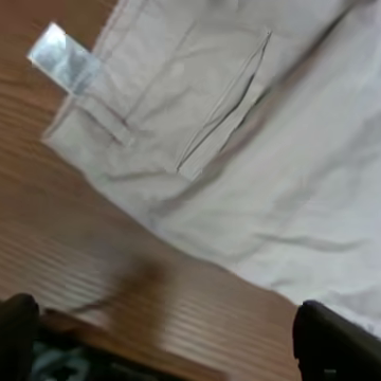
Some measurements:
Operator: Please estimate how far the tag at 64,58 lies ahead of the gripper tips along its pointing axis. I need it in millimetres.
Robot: 242mm or so.
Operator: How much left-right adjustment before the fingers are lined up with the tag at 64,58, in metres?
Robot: From here, 0.089m to the left.
